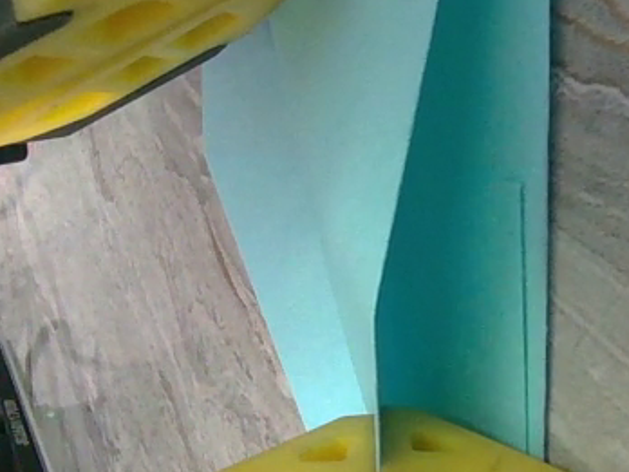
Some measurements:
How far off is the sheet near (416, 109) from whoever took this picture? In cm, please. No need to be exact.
9 centimetres, roughly.
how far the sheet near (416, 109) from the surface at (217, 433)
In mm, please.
The distance is about 109 millimetres.
